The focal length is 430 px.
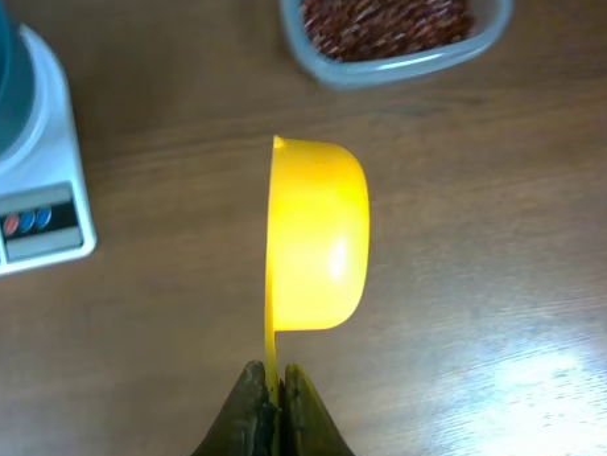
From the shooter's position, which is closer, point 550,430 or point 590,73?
point 550,430

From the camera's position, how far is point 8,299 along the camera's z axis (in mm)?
357

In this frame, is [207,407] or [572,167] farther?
[572,167]

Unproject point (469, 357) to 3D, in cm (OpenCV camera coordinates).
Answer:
(13.8, 10.8, 36.5)

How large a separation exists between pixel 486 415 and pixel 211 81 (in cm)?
37.0

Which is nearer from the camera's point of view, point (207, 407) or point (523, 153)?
point (207, 407)

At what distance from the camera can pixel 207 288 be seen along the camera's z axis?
0.36m

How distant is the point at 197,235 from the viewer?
36.7 centimetres

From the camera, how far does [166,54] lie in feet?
1.25

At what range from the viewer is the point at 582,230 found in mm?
377

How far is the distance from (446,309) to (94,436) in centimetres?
31.6

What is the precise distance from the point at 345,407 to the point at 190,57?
0.33 metres

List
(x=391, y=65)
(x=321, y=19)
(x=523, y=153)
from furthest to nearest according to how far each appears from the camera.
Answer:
(x=523, y=153) > (x=321, y=19) > (x=391, y=65)

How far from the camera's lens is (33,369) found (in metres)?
0.35

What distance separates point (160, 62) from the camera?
0.38 metres

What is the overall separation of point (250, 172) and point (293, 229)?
10.55 inches

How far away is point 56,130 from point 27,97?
44mm

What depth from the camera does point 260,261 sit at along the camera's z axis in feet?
1.20

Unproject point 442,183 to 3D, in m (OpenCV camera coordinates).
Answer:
(0.120, -0.039, 0.377)

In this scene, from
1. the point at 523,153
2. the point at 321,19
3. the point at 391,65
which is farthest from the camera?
the point at 523,153

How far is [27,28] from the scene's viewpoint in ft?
1.24

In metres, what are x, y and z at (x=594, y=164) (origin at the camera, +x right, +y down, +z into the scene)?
(0.251, -0.055, 0.382)

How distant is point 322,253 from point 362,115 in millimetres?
289
